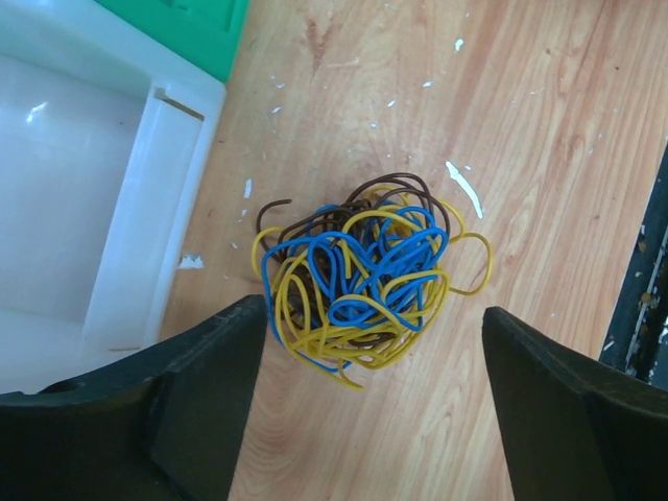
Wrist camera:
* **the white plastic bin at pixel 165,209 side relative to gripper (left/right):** left
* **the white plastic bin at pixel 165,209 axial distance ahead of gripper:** 0.03 meters
